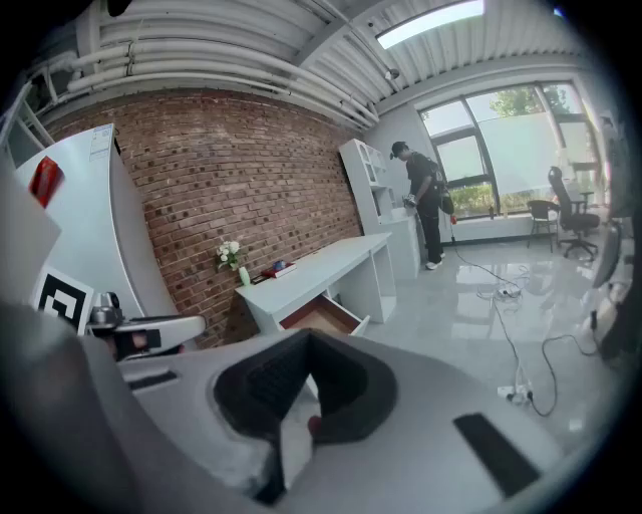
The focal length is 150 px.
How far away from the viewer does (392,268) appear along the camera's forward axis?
1.838 meters

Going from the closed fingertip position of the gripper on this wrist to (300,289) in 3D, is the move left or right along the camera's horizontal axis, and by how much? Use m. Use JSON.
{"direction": "left", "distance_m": 0.057}

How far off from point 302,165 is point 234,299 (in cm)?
136.6

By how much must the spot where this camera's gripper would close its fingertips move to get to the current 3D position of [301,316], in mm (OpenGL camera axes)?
(-66, -258, -654)

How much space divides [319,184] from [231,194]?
3.045 ft

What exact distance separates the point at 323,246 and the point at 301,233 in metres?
0.292

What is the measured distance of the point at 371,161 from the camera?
183.0 cm

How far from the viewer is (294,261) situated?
1.274m

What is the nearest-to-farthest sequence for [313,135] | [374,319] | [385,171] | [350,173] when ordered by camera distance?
[374,319] → [313,135] → [350,173] → [385,171]

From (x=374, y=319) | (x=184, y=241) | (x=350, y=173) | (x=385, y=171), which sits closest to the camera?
(x=184, y=241)

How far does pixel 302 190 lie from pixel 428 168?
5.316 feet

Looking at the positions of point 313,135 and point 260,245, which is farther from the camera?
point 313,135

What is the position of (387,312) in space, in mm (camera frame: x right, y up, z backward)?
(657, -504, -1256)

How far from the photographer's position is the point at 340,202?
1.752 m

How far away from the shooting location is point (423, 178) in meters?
1.523

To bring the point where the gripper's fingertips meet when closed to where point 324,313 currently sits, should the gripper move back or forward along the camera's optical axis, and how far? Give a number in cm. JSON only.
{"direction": "forward", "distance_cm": 69.6}

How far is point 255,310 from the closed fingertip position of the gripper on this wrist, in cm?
79.7

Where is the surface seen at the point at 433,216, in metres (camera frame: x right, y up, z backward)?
(1.552, 0.536, -1.659)

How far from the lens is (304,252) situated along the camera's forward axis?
4.455 ft

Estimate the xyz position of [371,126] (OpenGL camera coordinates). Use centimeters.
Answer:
(105.0, 243.0, -222.2)

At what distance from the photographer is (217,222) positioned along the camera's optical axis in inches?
35.02

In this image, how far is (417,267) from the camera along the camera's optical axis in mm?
1770

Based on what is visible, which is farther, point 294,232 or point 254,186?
point 294,232

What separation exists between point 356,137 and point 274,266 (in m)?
2.735

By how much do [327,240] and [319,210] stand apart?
0.321m

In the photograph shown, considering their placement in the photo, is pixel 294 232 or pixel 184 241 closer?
pixel 184 241

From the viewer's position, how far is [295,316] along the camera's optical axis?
0.736 meters
